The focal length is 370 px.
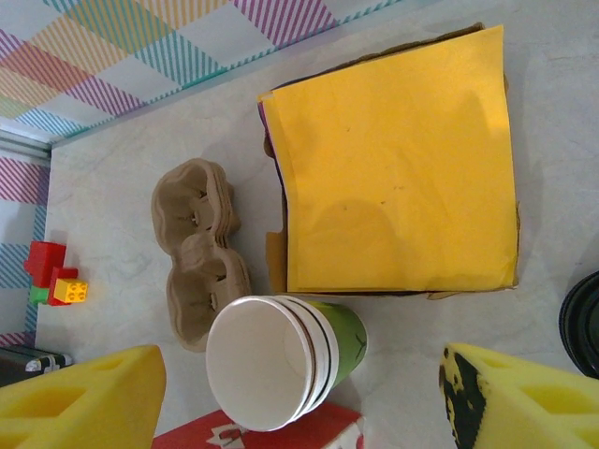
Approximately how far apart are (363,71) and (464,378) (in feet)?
0.979

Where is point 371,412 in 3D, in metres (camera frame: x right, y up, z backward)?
(0.072, -0.176, -0.344)

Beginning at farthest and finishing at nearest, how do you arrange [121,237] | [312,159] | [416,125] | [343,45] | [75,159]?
1. [75,159]
2. [121,237]
3. [343,45]
4. [312,159]
5. [416,125]

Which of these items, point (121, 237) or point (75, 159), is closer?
point (121, 237)

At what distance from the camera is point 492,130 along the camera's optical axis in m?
0.284

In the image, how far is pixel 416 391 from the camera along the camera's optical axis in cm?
32.6

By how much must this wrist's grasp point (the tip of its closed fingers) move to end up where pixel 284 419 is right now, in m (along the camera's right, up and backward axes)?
(-0.008, -0.087, -0.137)

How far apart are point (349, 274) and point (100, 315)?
450mm

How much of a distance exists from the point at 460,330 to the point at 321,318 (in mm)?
133

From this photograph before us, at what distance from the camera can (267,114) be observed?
36.1cm

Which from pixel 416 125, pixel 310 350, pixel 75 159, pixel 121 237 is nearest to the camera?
pixel 310 350

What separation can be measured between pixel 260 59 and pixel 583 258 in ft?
1.372

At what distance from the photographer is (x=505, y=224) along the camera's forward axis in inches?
10.53

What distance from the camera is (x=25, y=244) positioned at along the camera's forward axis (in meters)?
0.752

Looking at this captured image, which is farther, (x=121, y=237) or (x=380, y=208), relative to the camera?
(x=121, y=237)

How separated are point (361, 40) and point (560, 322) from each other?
32.6 centimetres

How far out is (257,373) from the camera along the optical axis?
0.249 m

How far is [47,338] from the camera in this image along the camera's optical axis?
658 mm

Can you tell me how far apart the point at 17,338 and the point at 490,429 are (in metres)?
0.897

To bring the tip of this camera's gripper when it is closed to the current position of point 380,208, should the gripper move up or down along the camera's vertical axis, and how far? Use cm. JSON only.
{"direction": "up", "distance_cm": 5.1}

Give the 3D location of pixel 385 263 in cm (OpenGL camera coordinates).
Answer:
(7.7, -3.2, -31.6)

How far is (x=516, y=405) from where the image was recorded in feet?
0.205

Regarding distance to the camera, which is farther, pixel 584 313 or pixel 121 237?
pixel 121 237

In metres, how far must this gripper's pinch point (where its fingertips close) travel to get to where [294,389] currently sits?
0.154

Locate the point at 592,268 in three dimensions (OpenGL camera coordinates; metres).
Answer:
(0.223, -0.032, -0.272)

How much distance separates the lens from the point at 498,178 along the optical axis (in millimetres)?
278

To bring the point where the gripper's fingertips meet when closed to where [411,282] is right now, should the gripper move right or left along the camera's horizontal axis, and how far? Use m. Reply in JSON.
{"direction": "right", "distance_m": 0.093}
